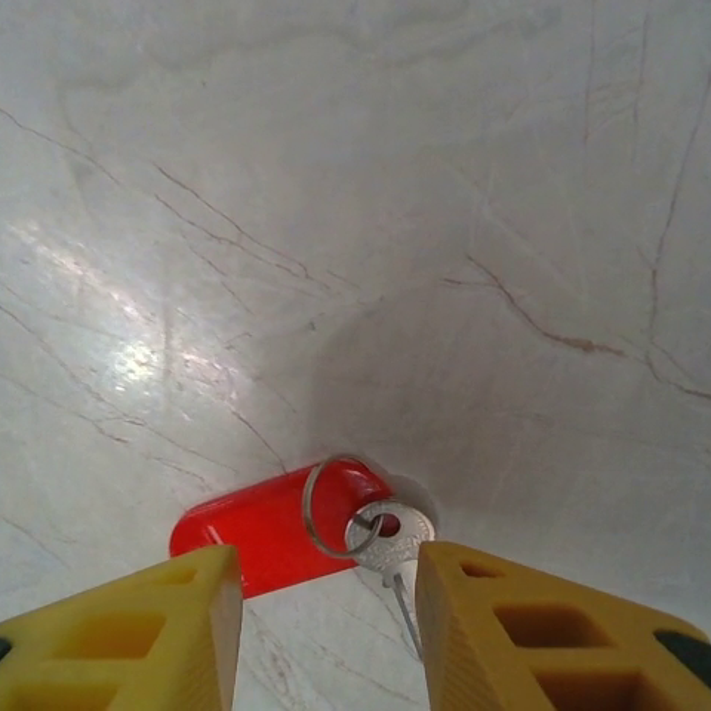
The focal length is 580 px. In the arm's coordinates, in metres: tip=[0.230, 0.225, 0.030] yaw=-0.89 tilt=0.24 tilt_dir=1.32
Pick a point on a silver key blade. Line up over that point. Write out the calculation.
Silver key blade: pixel (391, 542)
Going straight down, the gripper lands at: (339, 520)
Offset right in the picture ≈ 0.010 m
Offset up in the picture ≈ -0.004 m
Picture right, in the arm's axes = (cos(yaw), sin(yaw)) = (cos(-0.89), sin(-0.89)) = (0.629, -0.777)
Picture up, in the arm's axes = (-sin(yaw), cos(yaw)) = (0.777, 0.629)
Move = offset right × picture right + offset up × picture up = 0.010 × (0.629, -0.777) + (-0.004) × (0.777, 0.629) = (0.003, -0.010) m
Goal = tip + move = (0.230, 0.225) + (0.003, -0.010) = (0.233, 0.215) m
Distance to move = √(0.003² + (-0.010)²) = 0.010 m
Lined up before moving (within 0.02 m)? 0.010 < 0.02, so yes
